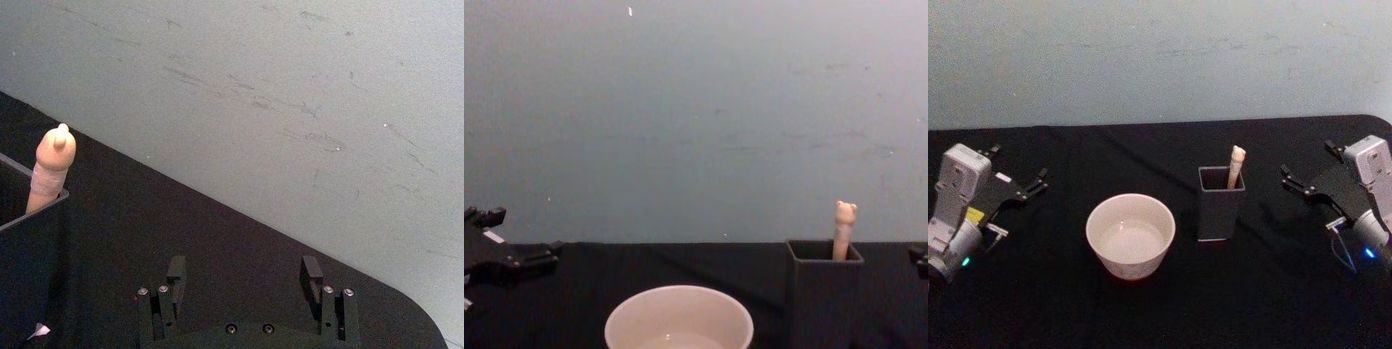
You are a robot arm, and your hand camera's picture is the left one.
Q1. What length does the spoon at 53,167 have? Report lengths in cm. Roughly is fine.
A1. It's about 4 cm long.

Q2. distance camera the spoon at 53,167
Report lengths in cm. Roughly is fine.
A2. Approximately 14 cm.

